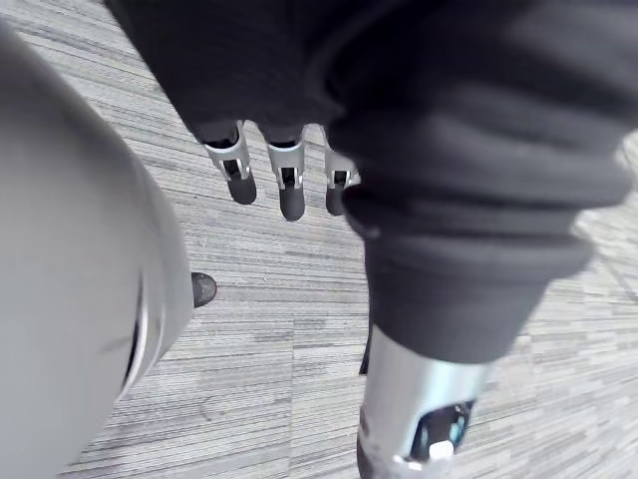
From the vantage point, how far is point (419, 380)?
78 mm

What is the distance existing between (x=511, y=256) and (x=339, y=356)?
623 millimetres

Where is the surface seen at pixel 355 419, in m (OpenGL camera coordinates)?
(0.059, -0.353, -0.654)

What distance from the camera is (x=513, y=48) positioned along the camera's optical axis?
0.047 metres

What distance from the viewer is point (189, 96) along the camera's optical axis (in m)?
0.085

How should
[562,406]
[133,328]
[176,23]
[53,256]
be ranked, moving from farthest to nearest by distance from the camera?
[562,406], [133,328], [53,256], [176,23]

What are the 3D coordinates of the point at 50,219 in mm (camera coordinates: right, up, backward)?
(-88, 11, -97)

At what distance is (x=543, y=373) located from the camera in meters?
1.016

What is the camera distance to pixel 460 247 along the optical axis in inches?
2.68

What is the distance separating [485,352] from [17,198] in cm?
13.4

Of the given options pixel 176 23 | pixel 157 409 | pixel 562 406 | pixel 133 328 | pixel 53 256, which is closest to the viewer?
pixel 176 23

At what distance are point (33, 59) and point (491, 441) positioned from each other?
1097mm

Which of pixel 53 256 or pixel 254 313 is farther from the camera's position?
pixel 254 313

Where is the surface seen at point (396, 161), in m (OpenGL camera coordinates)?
(0.015, 0.019, -0.065)

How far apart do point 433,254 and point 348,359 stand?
2.065 ft

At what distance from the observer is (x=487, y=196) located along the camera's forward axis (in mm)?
62

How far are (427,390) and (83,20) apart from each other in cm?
71.9

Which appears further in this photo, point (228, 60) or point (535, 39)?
point (228, 60)

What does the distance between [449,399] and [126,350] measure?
0.140 metres

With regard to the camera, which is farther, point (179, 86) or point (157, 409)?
point (157, 409)

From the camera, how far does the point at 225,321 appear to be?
1.790 ft

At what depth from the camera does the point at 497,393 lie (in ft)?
2.899

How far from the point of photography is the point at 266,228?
597 mm
